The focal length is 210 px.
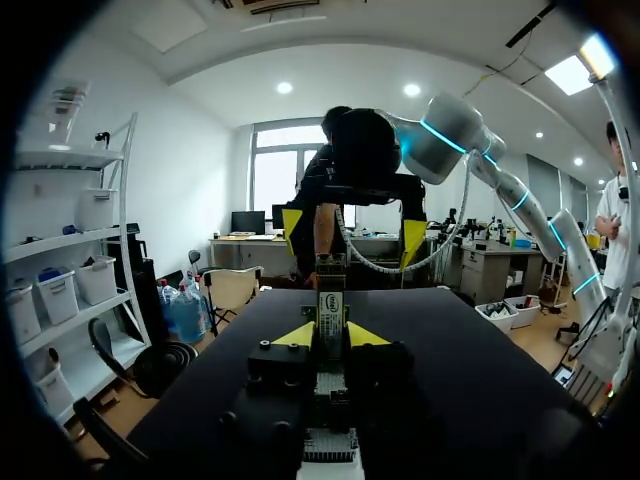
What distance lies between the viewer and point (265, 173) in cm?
322.7

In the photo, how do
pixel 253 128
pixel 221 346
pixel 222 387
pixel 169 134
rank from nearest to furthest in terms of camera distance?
pixel 222 387 < pixel 221 346 < pixel 169 134 < pixel 253 128

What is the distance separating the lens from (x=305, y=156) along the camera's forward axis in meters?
3.105

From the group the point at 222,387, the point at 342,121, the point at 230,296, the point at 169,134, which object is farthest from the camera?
the point at 169,134

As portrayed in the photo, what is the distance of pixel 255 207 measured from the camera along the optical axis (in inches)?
130.70

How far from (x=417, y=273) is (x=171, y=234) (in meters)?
3.314

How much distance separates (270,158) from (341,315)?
3538mm

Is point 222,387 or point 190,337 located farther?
point 190,337

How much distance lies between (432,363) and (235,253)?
129.63 inches

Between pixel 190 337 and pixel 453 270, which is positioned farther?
pixel 453 270

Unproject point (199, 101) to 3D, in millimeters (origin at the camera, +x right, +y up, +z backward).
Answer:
(-1701, 1866, -1871)

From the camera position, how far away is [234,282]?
4.406 ft

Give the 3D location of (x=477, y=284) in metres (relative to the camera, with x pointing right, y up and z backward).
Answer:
(1.393, -0.378, -1.608)

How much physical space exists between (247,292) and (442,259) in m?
2.235

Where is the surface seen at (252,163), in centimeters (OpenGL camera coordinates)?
(-130.2, 136.4, -319.0)

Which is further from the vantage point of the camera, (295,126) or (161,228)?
(295,126)

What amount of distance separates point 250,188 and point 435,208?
297.8 centimetres

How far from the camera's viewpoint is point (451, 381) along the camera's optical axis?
10.04 inches

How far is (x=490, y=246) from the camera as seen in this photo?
1834mm

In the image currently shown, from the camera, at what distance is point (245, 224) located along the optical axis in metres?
3.107

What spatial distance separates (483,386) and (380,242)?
9.045ft

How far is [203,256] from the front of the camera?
250.6 cm

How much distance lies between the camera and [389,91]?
2017mm
